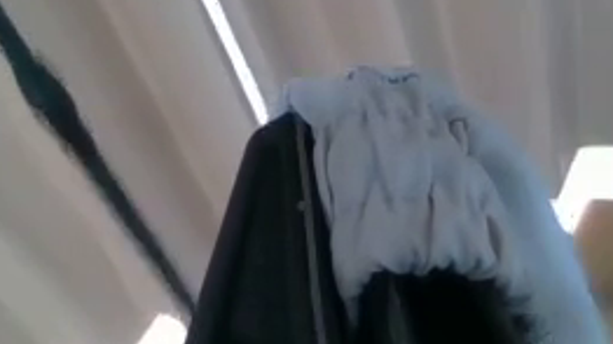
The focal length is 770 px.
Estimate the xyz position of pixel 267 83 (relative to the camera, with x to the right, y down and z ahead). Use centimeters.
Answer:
(-5.4, -11.6, 98.6)

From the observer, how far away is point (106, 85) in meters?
0.925

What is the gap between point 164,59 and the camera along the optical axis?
92.9cm

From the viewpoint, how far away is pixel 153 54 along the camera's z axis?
921 mm

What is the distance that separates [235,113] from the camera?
39.86 inches

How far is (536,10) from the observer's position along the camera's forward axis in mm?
1023

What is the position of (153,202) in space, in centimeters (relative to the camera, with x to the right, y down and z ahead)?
(-22.0, 4.1, 107.2)

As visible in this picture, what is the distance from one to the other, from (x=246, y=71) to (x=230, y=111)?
0.216ft

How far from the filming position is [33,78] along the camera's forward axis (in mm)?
568

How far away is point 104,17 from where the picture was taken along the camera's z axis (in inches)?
34.17

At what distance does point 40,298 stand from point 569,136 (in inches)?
34.18

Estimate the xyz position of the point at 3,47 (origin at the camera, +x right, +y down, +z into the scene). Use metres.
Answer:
(-0.222, -0.091, 0.546)

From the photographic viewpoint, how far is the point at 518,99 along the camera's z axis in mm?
1127

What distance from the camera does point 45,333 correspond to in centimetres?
126.8
